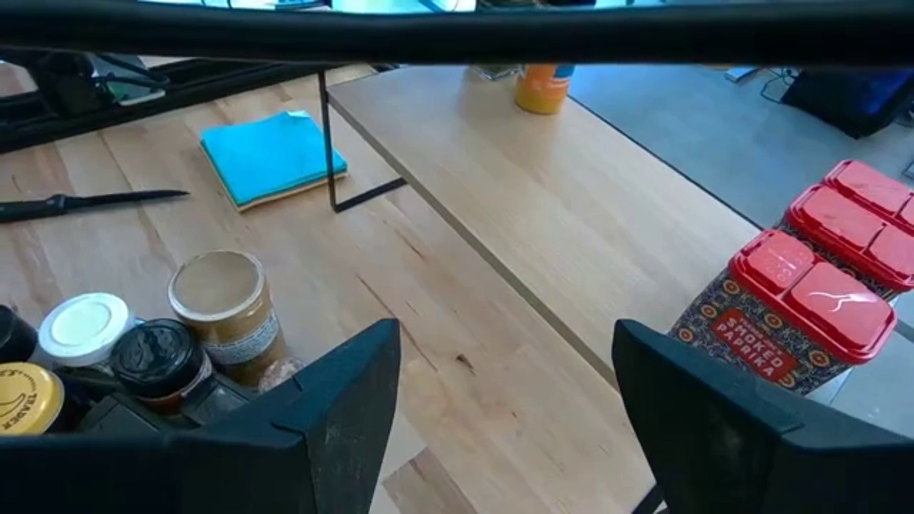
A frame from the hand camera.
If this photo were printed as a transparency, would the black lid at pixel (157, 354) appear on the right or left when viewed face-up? left
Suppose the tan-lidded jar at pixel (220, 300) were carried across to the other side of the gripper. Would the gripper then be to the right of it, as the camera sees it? no
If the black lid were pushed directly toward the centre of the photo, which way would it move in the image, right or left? right
